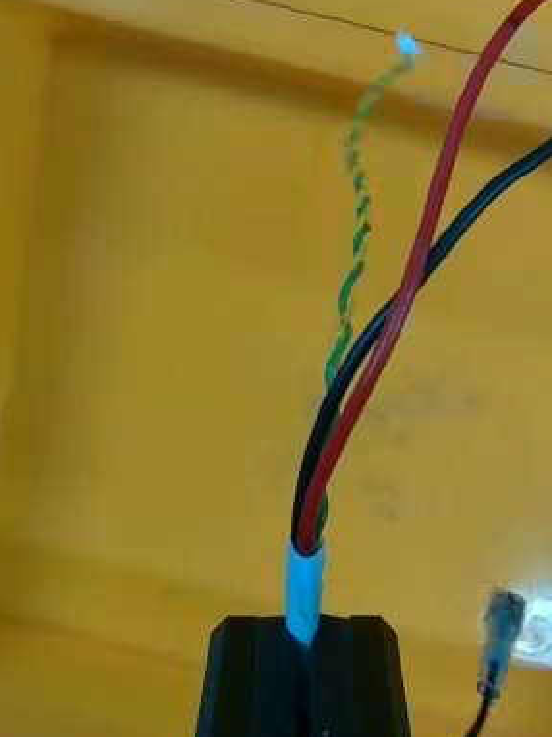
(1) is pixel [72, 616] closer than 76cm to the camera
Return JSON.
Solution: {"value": true}
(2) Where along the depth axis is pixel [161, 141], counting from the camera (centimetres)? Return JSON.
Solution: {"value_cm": 28.9}
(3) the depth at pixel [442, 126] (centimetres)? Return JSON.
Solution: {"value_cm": 27.7}
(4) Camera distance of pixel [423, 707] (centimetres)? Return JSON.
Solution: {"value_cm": 36.9}
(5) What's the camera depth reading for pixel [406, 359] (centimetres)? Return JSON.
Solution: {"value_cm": 31.3}
